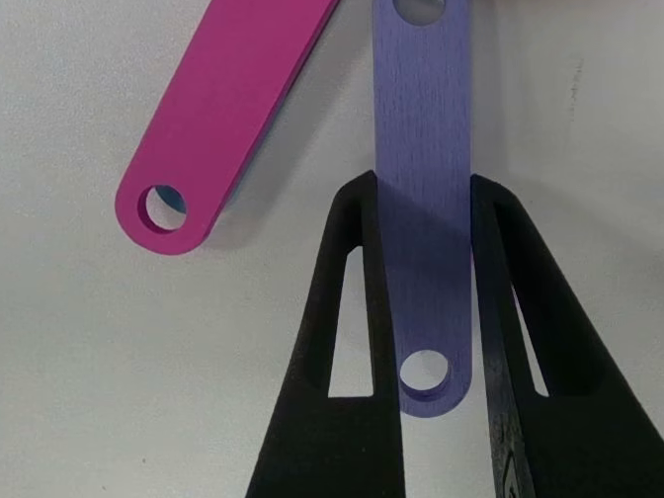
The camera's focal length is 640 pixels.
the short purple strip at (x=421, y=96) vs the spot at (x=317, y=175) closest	The short purple strip at (x=421, y=96)
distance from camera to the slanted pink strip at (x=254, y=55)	12.2 cm
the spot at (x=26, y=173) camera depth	14.0 cm
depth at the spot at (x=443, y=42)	10.9 cm
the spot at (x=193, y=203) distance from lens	12.9 cm
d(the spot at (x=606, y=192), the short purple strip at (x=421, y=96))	4.8 cm
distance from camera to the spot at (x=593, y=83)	12.5 cm
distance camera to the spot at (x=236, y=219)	13.9 cm
